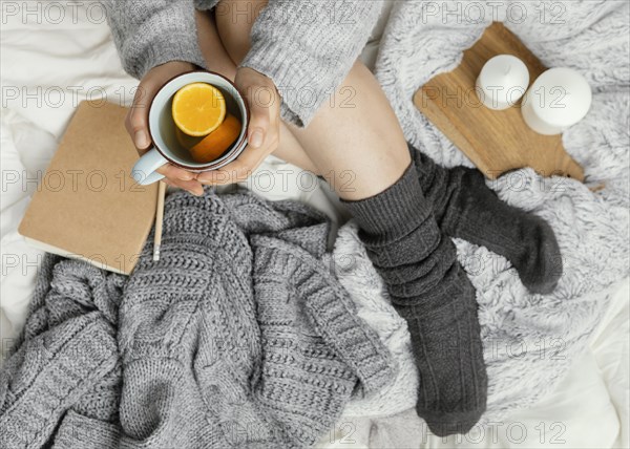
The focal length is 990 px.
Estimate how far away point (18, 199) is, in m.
1.274
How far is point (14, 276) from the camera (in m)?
1.274
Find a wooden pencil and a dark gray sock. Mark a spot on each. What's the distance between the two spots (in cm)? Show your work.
Wooden pencil: at (159, 220), depth ~ 124.6 cm
Dark gray sock: at (427, 301), depth ~ 124.0 cm
Gap across the image ~ 35.1 cm
Depth gap = 124.6 - 124.0 = 0.6 cm
Distance = sqrt(gap across the image**2 + depth gap**2) = sqrt(35.1**2 + 0.6**2) = 35.1 cm
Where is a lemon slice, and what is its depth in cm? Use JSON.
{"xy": [198, 109], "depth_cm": 94.8}
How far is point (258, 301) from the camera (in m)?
1.276
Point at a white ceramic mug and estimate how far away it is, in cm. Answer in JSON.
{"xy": [169, 128], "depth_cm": 96.2}
